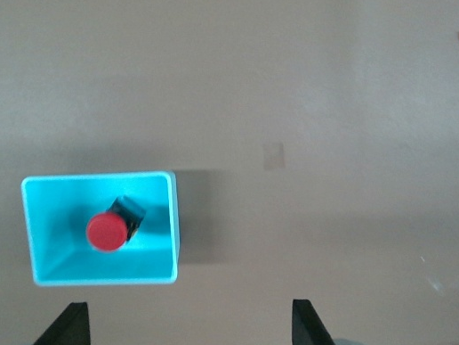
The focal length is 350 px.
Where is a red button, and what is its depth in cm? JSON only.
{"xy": [108, 233], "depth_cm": 32.0}
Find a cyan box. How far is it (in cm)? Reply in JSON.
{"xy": [60, 203], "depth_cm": 38.1}
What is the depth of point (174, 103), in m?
0.38
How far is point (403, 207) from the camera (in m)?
0.39
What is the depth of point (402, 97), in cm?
36.9
